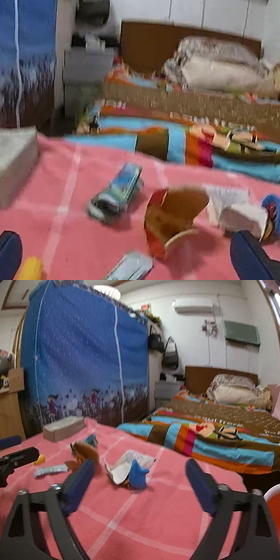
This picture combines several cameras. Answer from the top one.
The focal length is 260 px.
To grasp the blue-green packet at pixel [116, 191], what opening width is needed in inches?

1.1 inches.

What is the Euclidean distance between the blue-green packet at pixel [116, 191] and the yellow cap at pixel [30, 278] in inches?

4.5 inches.

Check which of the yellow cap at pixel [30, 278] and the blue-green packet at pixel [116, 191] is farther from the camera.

The blue-green packet.

